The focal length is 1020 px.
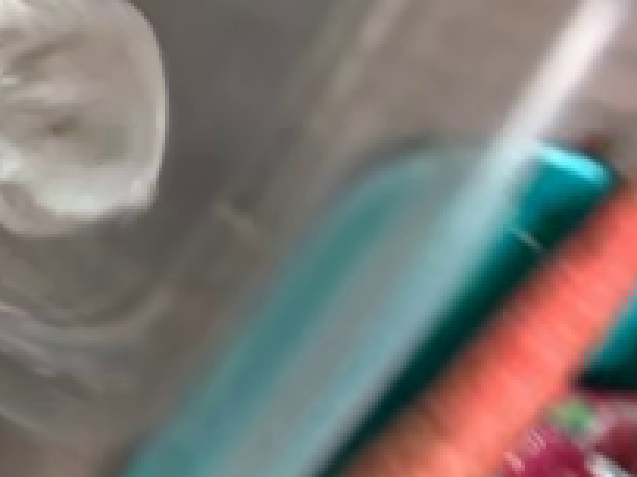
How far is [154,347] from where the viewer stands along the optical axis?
0.247 meters

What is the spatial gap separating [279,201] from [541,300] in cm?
6.2

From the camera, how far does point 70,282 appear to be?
0.247m

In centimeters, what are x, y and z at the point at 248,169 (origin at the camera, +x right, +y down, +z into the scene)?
(-1.7, -1.6, 24.5)

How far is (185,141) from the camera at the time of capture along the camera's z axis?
0.802ft

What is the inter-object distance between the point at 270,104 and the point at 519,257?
0.069 metres

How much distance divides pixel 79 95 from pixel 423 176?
8.2 centimetres

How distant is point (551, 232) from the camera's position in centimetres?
25.2

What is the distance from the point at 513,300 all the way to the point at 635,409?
4.0cm

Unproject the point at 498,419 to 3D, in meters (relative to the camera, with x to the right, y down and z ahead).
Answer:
(0.038, 0.040, 0.235)

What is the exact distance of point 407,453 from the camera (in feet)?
0.778

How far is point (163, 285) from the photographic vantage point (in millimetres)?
247

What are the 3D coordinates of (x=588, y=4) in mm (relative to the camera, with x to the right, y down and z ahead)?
(60, -53, 252)

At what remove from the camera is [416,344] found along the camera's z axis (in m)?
0.254

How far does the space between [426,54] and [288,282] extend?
0.204 feet

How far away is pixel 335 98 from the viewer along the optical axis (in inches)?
9.57

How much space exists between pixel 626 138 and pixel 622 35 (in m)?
0.024

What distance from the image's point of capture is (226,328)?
24.4cm
